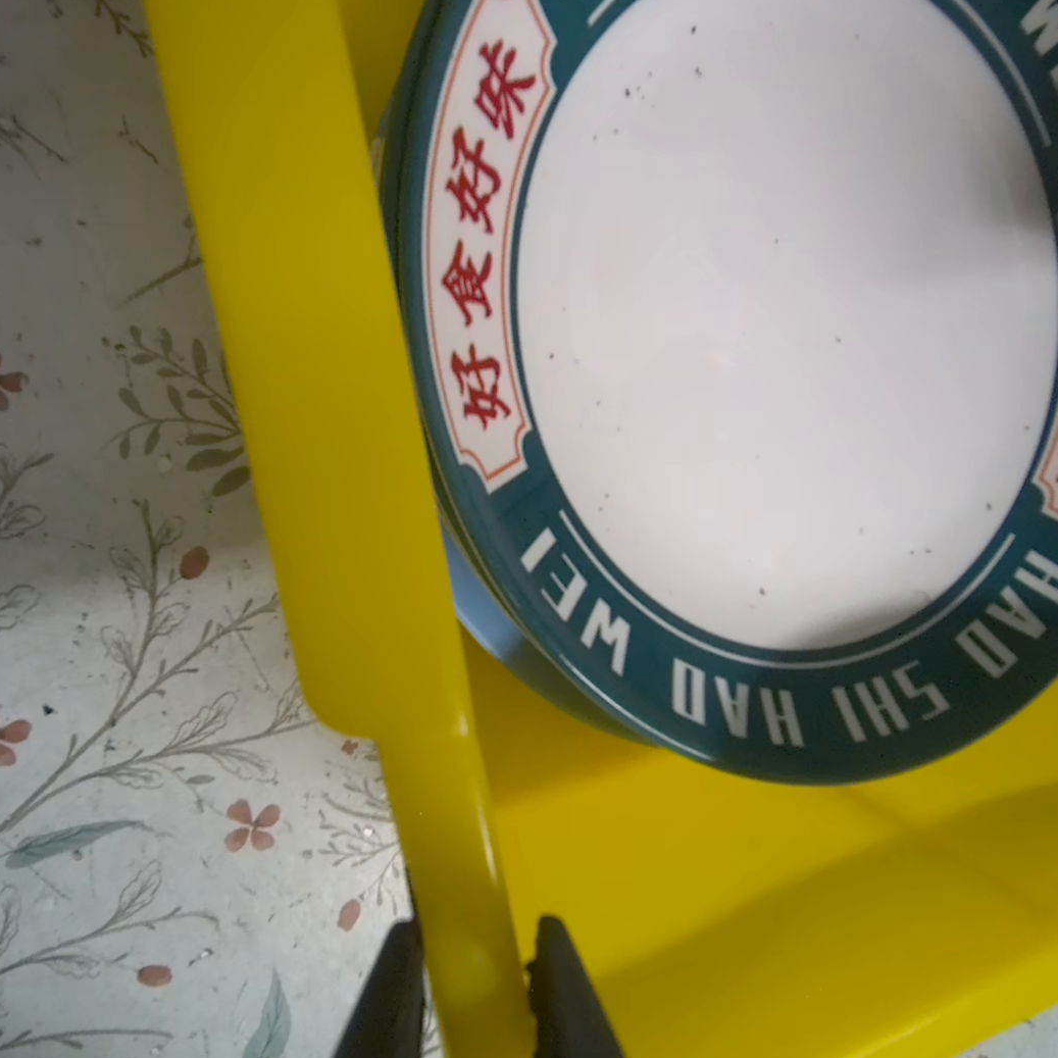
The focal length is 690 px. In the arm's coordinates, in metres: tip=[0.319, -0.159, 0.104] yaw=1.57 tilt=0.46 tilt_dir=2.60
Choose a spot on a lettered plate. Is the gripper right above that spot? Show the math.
Lettered plate: pixel (771, 198)
Where the gripper would land: (464, 964)
Error right in the picture ≈ 0.084 m
Error up in the picture ≈ 0.123 m
Picture right, in the arm's axes = (cos(yaw), sin(yaw)) = (cos(1.57), sin(1.57)) = (0.001, 1.000)
Picture up, in the arm's axes = (-sin(yaw), cos(yaw)) = (-1.000, 0.001)
Move = error right * picture right + error up * picture up = 0.084 * (0.001, 1.000) + 0.123 * (-1.000, 0.001) = (-0.123, 0.084) m
New position = tip + move = (0.319, -0.159) + (-0.123, 0.084) = (0.196, -0.075) m
Length of the move = sqrt((-0.123)^2 + 0.084^2) = 0.149 m
Lined up (within 0.02 m)? 0.149 >= 0.02, so no
